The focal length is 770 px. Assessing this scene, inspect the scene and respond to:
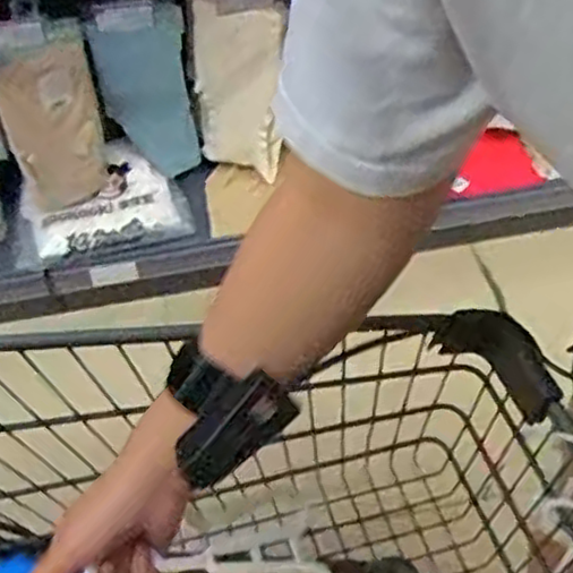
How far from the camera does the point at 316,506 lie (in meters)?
0.763

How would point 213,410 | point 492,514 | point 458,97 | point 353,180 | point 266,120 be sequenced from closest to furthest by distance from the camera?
point 458,97, point 353,180, point 213,410, point 492,514, point 266,120

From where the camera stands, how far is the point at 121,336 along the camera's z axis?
521 millimetres

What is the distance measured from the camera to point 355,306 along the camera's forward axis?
0.425 meters

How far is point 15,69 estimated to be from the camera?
107.2cm

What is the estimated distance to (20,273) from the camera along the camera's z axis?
1.338 metres

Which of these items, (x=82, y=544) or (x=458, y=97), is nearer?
(x=458, y=97)

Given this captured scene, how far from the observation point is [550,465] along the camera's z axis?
59.3cm

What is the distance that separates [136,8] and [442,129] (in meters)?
0.789

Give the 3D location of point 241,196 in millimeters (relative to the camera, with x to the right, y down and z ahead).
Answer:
(-84, -167, 1421)

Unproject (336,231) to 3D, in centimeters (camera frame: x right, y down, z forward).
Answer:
(2.6, -2.9, 40.3)

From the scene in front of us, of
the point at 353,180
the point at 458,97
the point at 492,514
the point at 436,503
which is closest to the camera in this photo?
the point at 458,97

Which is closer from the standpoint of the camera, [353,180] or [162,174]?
[353,180]

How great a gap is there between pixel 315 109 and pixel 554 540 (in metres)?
0.417

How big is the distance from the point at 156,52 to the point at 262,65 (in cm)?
17.8

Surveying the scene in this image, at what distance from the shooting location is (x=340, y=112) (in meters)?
0.335

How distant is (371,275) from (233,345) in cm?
8.4

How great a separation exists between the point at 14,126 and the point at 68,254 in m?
0.242

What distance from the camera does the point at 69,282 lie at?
132.1 centimetres

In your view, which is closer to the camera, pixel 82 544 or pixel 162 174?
pixel 82 544

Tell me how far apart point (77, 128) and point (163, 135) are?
190 mm

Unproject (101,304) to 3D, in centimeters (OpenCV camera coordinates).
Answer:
(-34.1, 3.2, 138.8)

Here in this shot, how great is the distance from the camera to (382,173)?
357 mm
